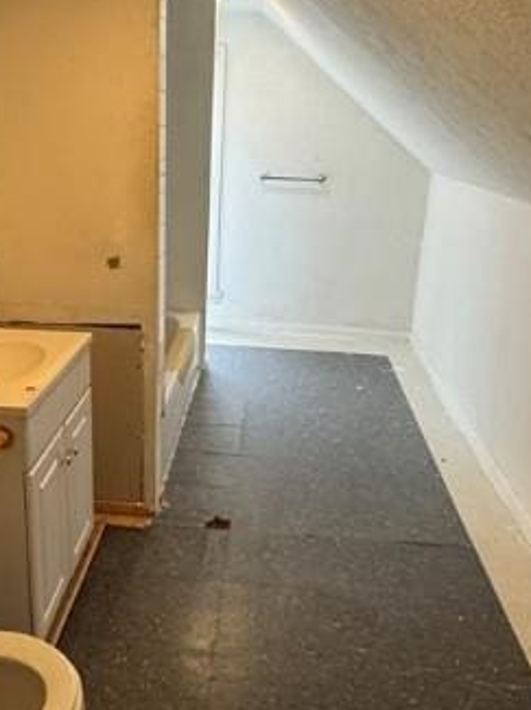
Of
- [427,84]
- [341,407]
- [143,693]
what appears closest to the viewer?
[143,693]

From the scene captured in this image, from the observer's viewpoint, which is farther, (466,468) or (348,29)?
(466,468)

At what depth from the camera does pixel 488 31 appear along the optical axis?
1.39 m

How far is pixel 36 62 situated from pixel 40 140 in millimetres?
251

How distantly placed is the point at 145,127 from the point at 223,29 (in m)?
2.40

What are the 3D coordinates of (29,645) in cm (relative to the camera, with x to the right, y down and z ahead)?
(-51, 62, 144)

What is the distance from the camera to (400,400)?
3.95 m

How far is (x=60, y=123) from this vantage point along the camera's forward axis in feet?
7.26

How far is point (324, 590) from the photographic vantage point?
2.32m

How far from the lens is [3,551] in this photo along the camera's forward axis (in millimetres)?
1730

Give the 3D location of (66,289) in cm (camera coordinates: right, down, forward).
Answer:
(-73, -24, 239)

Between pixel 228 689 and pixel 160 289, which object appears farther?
pixel 160 289

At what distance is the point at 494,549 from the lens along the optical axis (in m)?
2.63

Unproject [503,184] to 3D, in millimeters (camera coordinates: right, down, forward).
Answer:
(985, -724, 2911)

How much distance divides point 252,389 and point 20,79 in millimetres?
2210

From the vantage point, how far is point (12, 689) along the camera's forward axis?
4.71ft

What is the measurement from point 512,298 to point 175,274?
1.76 meters

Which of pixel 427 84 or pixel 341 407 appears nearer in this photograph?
pixel 427 84

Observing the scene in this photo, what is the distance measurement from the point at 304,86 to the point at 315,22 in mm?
1477

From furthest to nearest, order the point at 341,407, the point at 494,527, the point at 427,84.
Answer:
the point at 341,407 > the point at 494,527 > the point at 427,84

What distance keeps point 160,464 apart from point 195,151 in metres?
1.70

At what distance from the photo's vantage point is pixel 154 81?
2.17 metres

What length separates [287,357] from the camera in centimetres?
451
